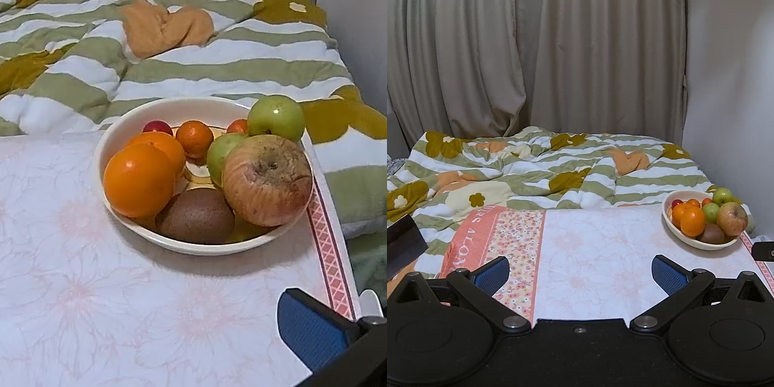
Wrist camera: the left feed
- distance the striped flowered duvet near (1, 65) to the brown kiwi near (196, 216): 68.6 cm.
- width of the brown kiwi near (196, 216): 5.9 cm.
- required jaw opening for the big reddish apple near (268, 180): 7.0 cm.
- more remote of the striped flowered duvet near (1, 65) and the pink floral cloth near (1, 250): The striped flowered duvet.
